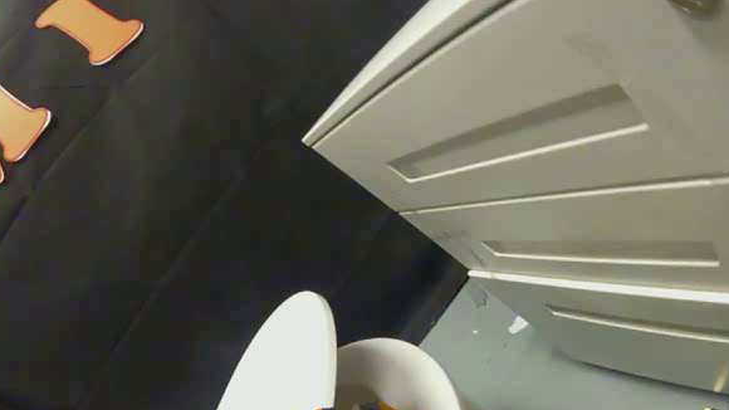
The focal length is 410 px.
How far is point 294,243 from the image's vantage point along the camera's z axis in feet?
3.130

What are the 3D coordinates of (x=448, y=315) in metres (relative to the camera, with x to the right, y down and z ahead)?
(0.215, 0.315, 0.995)

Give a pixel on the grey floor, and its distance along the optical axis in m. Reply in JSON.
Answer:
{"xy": [608, 405], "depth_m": 0.459}

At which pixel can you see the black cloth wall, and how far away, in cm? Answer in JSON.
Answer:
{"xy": [153, 254], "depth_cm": 82.3}

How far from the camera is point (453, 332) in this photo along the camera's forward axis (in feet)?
3.000

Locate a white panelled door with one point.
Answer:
(631, 156)

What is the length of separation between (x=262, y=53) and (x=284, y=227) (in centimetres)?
48.0

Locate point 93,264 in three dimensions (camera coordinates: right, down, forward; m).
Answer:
(-0.603, 0.138, 0.768)

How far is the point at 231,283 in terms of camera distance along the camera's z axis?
0.897 m

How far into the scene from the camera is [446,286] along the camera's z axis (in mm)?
1148

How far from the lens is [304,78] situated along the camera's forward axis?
94.3cm

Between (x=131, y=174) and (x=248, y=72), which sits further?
(x=248, y=72)

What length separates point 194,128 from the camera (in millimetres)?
850

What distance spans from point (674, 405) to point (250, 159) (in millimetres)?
956

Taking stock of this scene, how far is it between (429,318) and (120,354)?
839 mm

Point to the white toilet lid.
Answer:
(267,382)

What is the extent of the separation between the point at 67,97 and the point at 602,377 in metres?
1.215

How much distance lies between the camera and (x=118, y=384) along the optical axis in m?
0.806

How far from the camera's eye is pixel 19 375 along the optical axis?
2.269 feet

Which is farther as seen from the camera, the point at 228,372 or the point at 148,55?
the point at 228,372
